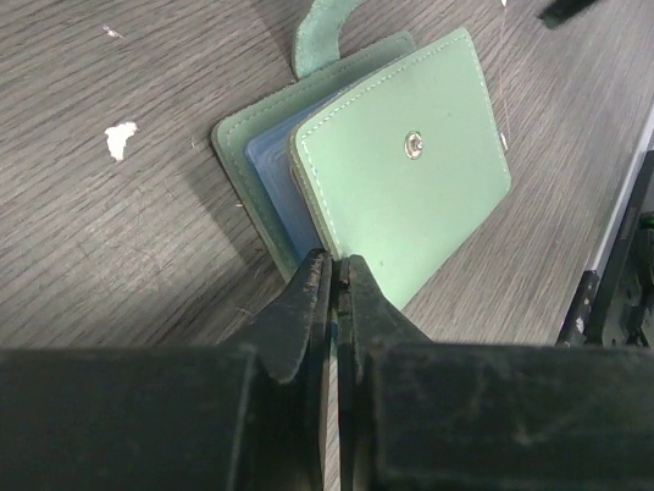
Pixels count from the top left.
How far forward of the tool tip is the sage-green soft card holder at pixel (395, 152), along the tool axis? 3.0 cm
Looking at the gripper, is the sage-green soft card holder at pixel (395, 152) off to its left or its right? right
